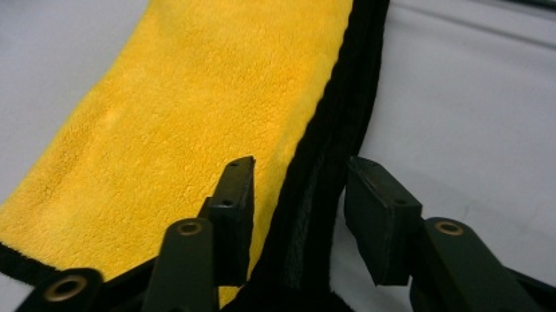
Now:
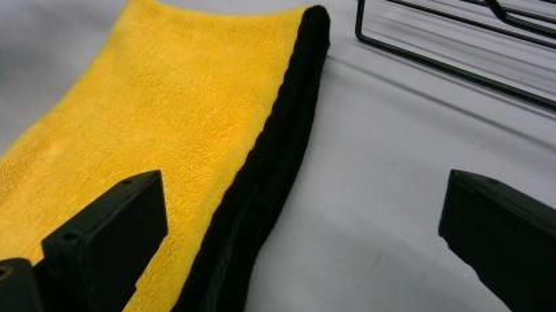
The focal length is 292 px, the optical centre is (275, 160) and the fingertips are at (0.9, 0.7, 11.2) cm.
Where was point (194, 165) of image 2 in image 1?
[258, 121]
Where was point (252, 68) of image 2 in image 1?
[308, 17]
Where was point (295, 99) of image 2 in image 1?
[364, 42]
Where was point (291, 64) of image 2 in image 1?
[355, 5]
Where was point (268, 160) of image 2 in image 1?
[339, 108]
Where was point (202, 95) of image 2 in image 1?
[257, 50]
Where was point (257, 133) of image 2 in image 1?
[325, 82]
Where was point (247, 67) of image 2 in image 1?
[302, 16]
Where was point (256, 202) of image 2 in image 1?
[331, 154]
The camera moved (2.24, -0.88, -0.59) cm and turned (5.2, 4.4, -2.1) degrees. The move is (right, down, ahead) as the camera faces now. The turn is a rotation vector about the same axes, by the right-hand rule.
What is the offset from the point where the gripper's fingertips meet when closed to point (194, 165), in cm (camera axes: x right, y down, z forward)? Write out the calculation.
Same point in image 1: (258, 121)
Lens distortion: small
Without the rotation = (258, 121) rotated by (-5.2, -4.4, 2.1) degrees = (237, 147)
Shift in x = 237 − 194 = 43 px
Pixels from centre = 237 − 275 = -38 px
Depth = (focal length × move right − pixels from centre × move ahead) ÷ shift = (292 × 2.24 − (-38) × (-0.59)) ÷ 43 = (654.08 − 22.42) ÷ 43 = 631.66 ÷ 43 = 14.7 cm
Right of the camera = (x − centre x) × depth ÷ focal length = (194 − 275) × 14.7 ÷ 292 = -4.1 cm
Down from the camera = (y − centre y) × depth ÷ focal length = (165 − 160) × 14.7 ÷ 292 = 0.3 cm
Offset = (right, down, depth) − fingertips = (-4.1, 0.3, 14.7) − (0.9, 0.7, 11.2) = (-5.0, -0.4, 3.5) cm
Is that point where the fingertips would close? no
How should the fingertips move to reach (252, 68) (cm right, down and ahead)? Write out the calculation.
Same point in image 1: (308, 17)
Lens distortion: small
Without the rotation = (308, 17) rotated by (-5.2, -4.4, 2.1) degrees = (289, 50)
Shift in x = 289 − 252 = 37 px
Pixels from centre = 289 − 275 = 14 px
Depth = (focal length × move right − pixels from centre × move ahead) ÷ shift = (292 × 2.24 − 14 × (-0.59)) ÷ 37 = (654.08 − (-8.26)) ÷ 37 = 662.34 ÷ 37 = 17.9 cm
Right of the camera = (x − centre x) × depth ÷ focal length = (252 − 275) × 17.9 ÷ 292 = -1.4 cm
Down from the camera = (y − centre y) × depth ÷ focal length = (68 − 160) × 17.9 ÷ 292 = -5.6 cm
Offset = (right, down, depth) − fingertips = (-1.4, -5.6, 17.9) − (0.9, 0.7, 11.2) = (-2.3, -6.3, 6.7) cm
Is that point where the fingertips would close? no
